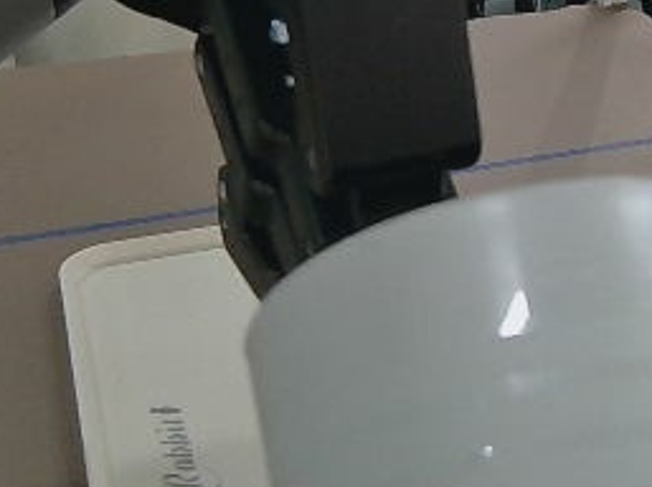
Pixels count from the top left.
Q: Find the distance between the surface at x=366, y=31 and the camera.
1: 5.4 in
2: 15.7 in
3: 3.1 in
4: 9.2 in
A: 4
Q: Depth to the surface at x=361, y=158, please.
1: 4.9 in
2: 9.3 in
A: 2
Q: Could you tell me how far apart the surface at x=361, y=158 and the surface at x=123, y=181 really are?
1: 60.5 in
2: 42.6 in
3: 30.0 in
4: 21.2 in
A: 3
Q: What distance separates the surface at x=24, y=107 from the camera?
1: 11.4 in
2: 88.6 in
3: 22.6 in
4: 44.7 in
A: 4
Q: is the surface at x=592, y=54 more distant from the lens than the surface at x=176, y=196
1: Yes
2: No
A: 1
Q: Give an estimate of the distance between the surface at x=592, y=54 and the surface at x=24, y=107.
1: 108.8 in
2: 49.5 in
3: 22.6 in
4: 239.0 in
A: 3
